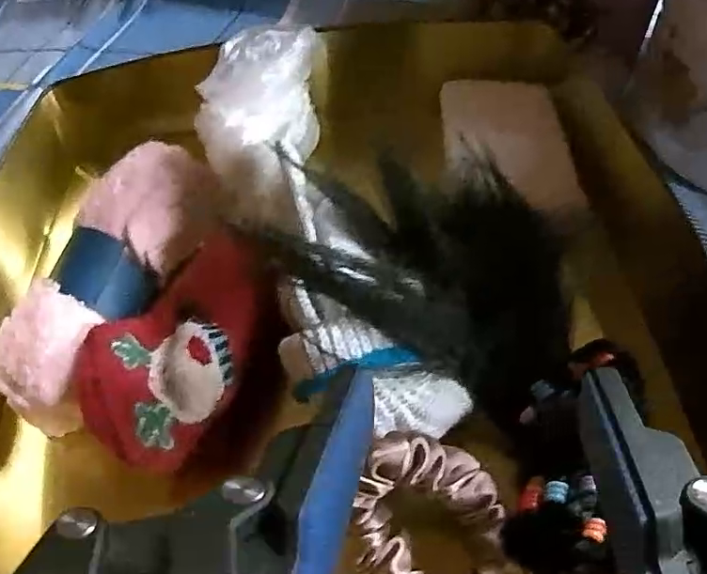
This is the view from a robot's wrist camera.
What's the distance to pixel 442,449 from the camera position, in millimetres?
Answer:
The depth is 151 millimetres.
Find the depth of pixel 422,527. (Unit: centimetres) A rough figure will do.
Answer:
17 centimetres from the camera.
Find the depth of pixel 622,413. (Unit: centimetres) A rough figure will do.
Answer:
Depth: 9 centimetres.
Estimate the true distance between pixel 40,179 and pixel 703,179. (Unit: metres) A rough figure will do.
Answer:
I'd say 0.33 metres.
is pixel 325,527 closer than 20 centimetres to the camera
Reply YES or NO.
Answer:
YES
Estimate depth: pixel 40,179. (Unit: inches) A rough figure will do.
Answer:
It's roughly 10 inches from the lens.
